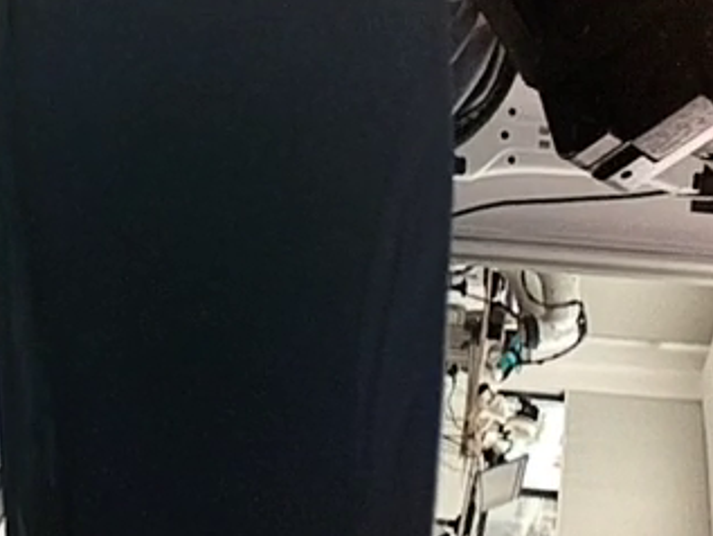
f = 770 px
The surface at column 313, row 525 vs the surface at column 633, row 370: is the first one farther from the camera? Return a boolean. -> False
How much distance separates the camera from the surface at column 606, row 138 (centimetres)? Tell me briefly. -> Around 20.7cm.
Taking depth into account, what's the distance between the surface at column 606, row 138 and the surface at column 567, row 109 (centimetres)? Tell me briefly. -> Best guess: 1.4cm.
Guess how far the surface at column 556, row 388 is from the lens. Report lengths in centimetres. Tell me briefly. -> Roughly 581.7cm from the viewpoint.
